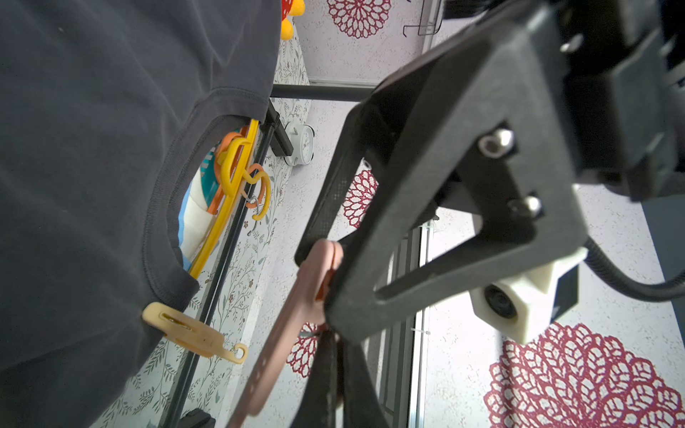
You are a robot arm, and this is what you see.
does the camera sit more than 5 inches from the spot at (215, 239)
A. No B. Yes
B.
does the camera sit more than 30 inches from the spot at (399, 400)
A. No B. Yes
A.
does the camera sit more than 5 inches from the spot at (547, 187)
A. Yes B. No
B.
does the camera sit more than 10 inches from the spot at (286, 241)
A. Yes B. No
A.
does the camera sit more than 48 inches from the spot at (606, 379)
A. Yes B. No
B.
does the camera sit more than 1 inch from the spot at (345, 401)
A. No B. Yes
B.
